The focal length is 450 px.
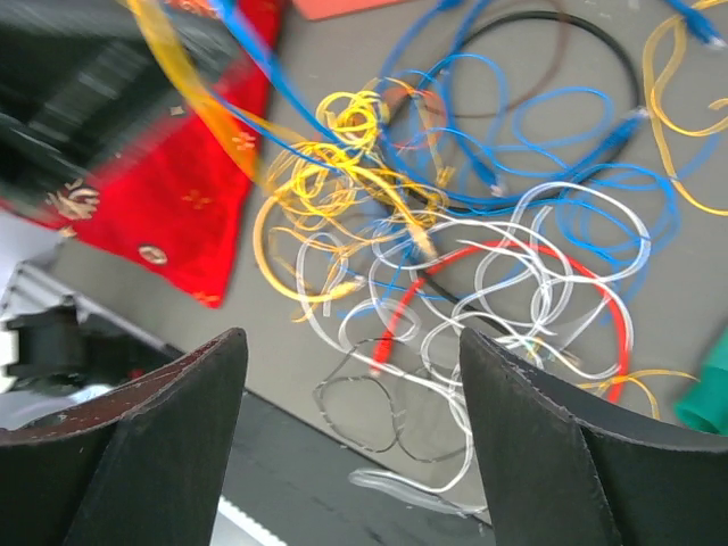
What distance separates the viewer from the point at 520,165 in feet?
1.393

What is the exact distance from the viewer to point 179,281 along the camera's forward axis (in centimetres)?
54.3

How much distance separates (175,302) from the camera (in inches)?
22.52

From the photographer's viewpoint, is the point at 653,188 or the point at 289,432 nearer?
the point at 653,188

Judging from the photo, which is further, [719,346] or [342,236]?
[342,236]

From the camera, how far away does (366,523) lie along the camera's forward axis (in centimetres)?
41.6

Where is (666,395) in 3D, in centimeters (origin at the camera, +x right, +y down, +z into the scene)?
(23.6, 9.3, 34.4)

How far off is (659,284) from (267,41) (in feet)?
1.653

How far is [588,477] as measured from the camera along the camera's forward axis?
0.067 meters

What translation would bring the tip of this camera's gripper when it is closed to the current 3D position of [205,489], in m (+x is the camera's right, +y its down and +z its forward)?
(-0.035, 0.032, -0.042)

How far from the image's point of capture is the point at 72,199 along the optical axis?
0.511 metres

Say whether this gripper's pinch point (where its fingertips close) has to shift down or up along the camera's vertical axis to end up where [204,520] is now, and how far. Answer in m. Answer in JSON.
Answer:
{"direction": "down", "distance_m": 0.039}

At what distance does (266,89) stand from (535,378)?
542 millimetres

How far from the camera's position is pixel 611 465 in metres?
0.061

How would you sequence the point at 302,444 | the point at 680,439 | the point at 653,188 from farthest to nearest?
the point at 302,444
the point at 653,188
the point at 680,439

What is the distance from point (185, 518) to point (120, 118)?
0.141 meters

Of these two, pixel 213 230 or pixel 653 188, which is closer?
pixel 653 188

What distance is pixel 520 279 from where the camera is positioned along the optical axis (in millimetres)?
402

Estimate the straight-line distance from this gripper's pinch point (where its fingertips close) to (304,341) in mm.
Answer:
345

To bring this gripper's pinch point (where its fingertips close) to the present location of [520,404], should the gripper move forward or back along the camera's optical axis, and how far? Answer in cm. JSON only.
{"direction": "back", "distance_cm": 5.5}

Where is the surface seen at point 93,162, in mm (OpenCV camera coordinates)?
(-105, -45, 172)

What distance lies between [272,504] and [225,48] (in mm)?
440

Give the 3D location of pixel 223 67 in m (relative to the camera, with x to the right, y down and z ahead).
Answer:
(-0.050, -0.075, 0.158)

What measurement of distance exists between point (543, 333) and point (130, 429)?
1.211 ft

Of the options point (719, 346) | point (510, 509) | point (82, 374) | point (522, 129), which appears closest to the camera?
point (510, 509)

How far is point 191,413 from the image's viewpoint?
0.322ft

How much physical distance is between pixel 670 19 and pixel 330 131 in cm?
34.2
